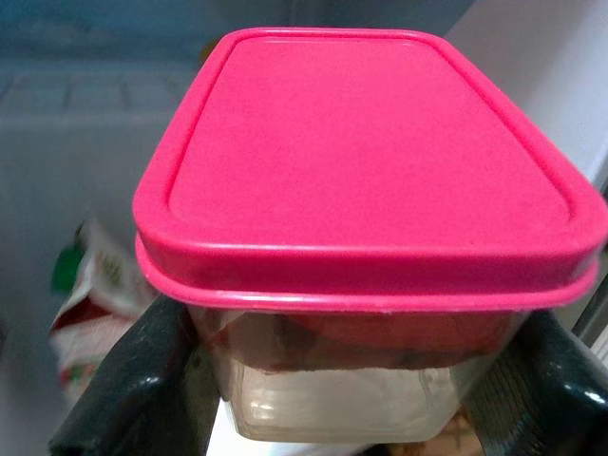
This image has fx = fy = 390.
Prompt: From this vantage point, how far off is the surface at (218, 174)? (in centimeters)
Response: 6 cm

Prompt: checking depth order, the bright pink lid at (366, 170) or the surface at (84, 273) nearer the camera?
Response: the bright pink lid at (366, 170)

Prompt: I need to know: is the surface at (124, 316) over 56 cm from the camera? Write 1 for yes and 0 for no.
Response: 0

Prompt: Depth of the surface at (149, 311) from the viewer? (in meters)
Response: 0.07 m

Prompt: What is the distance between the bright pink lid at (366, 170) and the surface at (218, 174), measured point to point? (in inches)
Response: 1 in

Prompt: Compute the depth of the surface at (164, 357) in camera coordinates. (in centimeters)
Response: 6 cm

